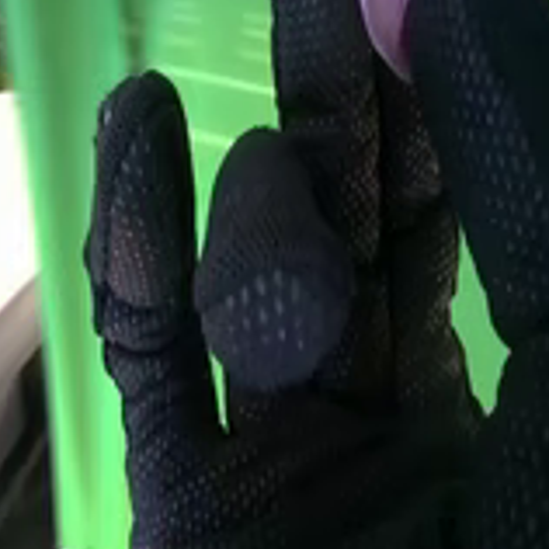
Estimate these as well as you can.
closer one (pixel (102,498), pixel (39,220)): Pixel (39,220)
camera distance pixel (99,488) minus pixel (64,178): 0.19 metres
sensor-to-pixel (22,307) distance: 3.41 metres
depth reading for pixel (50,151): 0.83 metres
